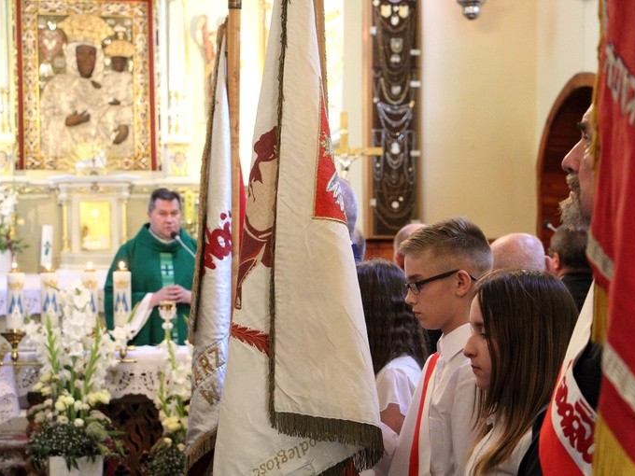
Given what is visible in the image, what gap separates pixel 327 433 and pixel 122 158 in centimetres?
1093

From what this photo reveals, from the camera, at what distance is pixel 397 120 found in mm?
8709

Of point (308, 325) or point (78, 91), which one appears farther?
point (78, 91)

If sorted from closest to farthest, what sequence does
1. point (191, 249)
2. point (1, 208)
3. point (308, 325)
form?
point (308, 325) → point (191, 249) → point (1, 208)

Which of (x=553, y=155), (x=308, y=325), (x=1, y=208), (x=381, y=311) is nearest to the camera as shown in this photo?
(x=308, y=325)

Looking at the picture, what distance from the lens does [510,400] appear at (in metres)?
2.27

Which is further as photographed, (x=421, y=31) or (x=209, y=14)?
(x=209, y=14)

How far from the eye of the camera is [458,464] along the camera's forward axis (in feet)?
8.53

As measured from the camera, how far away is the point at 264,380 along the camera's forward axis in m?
2.65

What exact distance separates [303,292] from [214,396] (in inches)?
41.0

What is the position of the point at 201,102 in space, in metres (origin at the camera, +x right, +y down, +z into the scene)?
(-1.44, -1.68, 12.98)

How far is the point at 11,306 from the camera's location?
5.23 meters

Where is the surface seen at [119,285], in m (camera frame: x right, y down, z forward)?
(-1.02, 0.24, 5.38)

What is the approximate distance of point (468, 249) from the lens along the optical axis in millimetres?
2955

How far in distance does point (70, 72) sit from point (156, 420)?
8.79 meters

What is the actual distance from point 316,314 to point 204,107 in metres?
10.5

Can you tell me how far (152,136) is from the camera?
13077 millimetres

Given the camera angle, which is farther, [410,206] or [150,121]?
[150,121]

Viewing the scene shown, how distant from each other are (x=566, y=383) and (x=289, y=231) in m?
1.34

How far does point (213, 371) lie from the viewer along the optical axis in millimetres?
3521

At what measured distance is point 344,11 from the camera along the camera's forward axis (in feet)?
29.9

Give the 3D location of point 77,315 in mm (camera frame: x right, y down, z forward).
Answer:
(-1064, 342, 4643)

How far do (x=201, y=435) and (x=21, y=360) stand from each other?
7.23 feet
